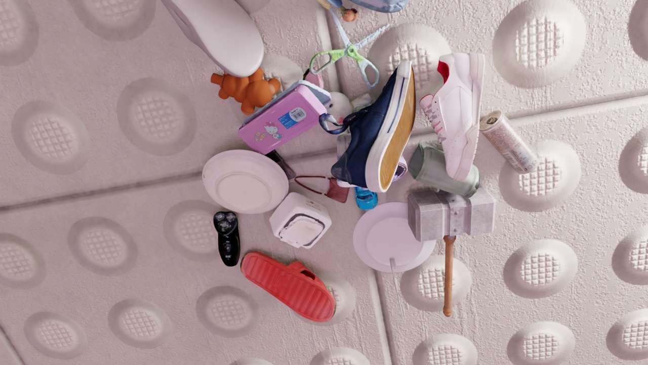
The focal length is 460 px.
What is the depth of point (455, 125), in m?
0.811
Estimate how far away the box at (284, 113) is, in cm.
86.3
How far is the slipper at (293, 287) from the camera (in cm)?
109.0
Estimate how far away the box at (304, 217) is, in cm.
99.0
